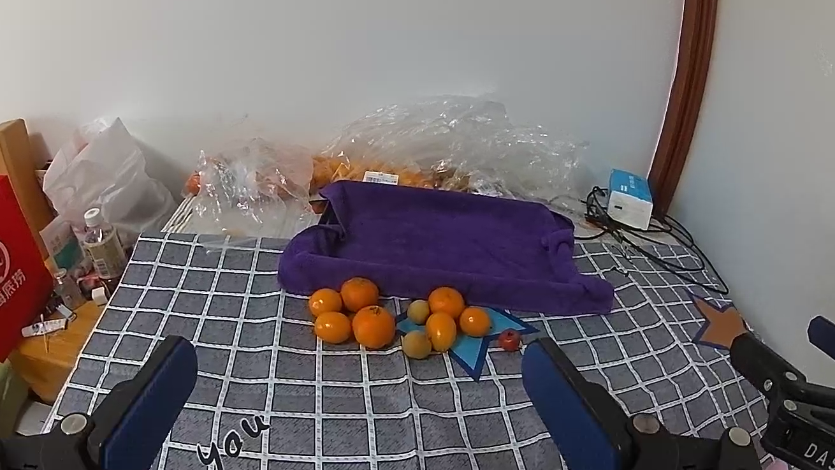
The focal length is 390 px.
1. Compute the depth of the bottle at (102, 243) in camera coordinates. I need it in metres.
0.512 metres
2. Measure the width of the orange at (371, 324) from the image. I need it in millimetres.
42 millimetres
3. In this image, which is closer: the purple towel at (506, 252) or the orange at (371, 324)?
the orange
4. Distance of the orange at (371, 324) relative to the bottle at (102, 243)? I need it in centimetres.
43.8 centimetres
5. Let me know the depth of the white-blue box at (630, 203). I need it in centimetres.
58.5 centimetres
